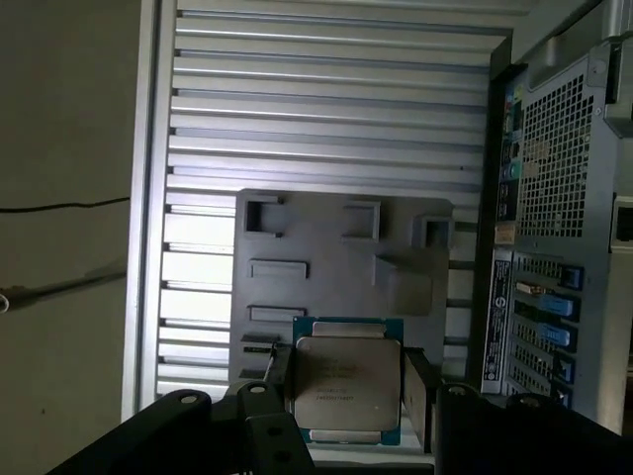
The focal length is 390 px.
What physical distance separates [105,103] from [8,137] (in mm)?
332

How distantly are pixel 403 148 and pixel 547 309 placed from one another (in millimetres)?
203

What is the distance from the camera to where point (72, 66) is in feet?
4.01

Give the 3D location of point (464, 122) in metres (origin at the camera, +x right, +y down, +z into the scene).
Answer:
(0.149, -0.122, 0.395)

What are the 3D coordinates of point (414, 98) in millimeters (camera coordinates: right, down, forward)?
(99, -146, 395)

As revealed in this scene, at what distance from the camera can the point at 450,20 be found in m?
0.39

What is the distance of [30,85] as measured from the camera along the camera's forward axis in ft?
4.03

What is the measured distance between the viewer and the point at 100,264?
123.9 cm

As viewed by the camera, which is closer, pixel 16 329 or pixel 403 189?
pixel 403 189

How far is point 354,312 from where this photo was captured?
0.40m

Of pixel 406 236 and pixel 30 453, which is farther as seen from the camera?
pixel 30 453

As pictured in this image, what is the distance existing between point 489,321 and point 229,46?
37.9cm

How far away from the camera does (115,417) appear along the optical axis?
49.41 inches

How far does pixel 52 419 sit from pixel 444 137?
149.0 cm

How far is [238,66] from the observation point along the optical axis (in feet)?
1.31

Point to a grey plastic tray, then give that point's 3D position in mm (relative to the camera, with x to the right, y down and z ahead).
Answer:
(326, 238), at (9, -3, 395)

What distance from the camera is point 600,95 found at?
0.792ft
